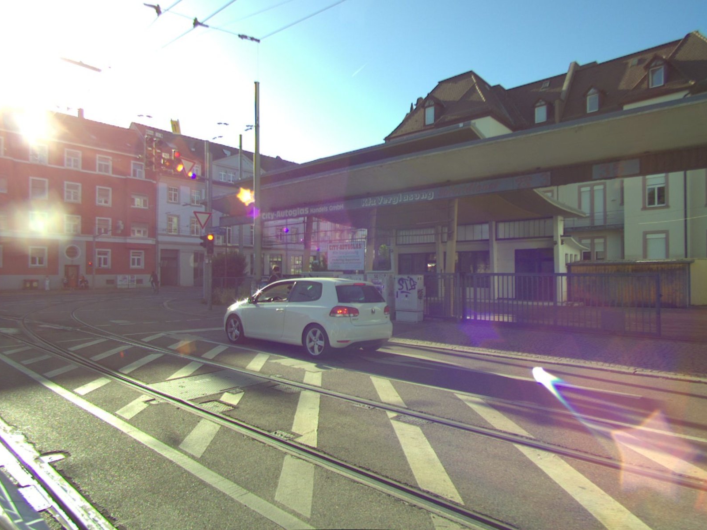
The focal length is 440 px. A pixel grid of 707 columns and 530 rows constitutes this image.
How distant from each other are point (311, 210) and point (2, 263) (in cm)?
3967

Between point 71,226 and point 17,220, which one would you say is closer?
point 17,220

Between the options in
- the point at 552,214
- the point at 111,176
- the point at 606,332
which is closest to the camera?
the point at 606,332

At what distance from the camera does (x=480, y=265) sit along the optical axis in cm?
2724

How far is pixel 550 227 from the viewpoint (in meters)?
22.1

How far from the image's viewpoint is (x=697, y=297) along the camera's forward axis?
2085cm

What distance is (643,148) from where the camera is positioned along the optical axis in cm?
1036

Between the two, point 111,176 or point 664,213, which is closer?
point 664,213

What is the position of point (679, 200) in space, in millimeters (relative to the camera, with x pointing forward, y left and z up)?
(28121, -20663, 3951)

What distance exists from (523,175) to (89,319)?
14658 millimetres

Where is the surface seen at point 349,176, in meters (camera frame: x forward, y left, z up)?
(15.02, 0.14, 2.93)

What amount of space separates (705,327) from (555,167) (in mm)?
5654

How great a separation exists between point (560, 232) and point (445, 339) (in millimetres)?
14239

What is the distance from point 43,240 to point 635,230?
52.2 m

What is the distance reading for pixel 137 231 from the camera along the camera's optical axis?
50.7 m

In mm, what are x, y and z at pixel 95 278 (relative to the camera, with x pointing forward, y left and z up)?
(47677, 28074, -1371)

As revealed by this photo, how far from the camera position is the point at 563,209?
762 inches

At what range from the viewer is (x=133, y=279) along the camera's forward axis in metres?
50.3

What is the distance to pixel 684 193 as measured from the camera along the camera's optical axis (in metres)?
27.9

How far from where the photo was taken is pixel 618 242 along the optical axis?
106 ft

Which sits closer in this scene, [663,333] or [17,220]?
[663,333]

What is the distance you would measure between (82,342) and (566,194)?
1359 inches

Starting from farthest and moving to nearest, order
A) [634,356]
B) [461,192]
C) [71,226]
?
[71,226], [461,192], [634,356]
